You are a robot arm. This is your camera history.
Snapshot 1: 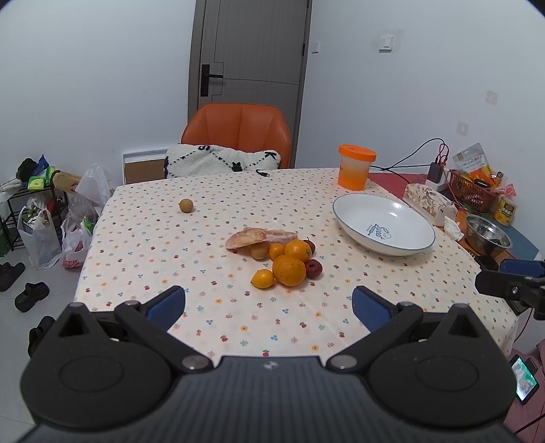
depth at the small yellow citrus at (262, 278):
31.1 cm.
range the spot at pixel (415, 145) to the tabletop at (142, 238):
118.0 cm.
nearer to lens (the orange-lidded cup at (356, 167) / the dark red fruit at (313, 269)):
The dark red fruit.
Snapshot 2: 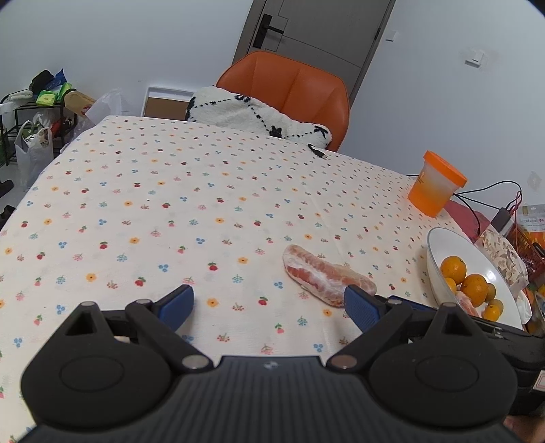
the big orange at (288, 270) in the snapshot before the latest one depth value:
31.0 cm.
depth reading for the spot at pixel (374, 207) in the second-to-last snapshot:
51.4 cm.
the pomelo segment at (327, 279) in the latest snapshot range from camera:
18.9 cm.
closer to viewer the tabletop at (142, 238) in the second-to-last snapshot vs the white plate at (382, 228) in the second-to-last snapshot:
The tabletop.
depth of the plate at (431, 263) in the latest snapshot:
22.9 cm.
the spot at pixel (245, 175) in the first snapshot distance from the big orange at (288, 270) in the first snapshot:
40.8 cm.
